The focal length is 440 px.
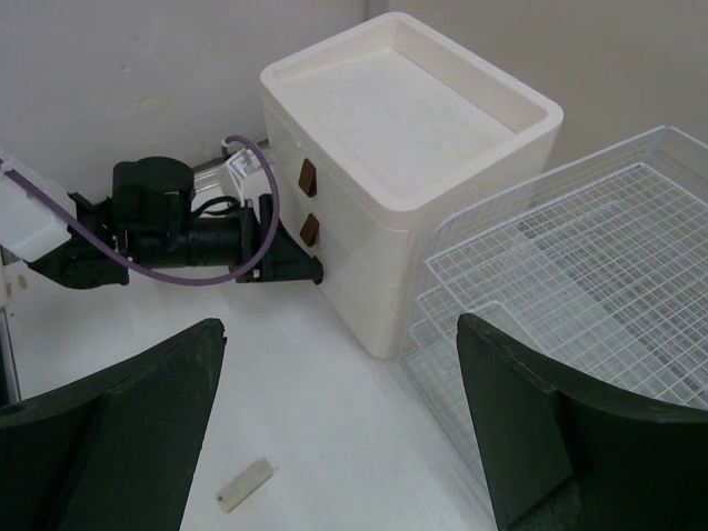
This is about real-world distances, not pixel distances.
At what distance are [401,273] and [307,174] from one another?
141mm

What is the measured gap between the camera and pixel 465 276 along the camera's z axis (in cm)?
44.5

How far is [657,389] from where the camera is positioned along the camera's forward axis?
504mm

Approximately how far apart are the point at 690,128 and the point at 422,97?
10.97 inches

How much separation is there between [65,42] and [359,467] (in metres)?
0.68

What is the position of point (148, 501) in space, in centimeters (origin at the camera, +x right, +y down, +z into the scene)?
(-4.5, 5.1, 9.4)

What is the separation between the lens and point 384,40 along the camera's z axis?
52.8 cm

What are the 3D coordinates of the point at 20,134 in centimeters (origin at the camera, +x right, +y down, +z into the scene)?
(-49.8, -19.5, 65.2)

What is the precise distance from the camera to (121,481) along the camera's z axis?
84mm

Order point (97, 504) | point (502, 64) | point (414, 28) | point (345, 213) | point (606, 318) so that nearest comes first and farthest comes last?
point (97, 504) → point (345, 213) → point (414, 28) → point (606, 318) → point (502, 64)

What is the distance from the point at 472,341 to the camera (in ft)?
0.42

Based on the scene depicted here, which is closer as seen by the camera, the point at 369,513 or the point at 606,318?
the point at 369,513

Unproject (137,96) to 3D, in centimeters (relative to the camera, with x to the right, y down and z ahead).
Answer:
(-34.8, -27.2, 70.2)

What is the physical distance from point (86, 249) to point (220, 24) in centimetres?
46.9

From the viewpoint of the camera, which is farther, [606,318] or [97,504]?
[606,318]

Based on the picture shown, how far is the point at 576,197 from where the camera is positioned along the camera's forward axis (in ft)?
1.66

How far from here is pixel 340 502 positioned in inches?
17.42

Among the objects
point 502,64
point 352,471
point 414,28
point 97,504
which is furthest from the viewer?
point 502,64

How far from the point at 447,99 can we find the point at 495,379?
16.41 inches

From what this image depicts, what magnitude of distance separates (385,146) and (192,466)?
348mm

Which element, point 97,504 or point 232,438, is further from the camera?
point 232,438

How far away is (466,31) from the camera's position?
659 millimetres

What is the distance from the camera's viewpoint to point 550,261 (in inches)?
24.26
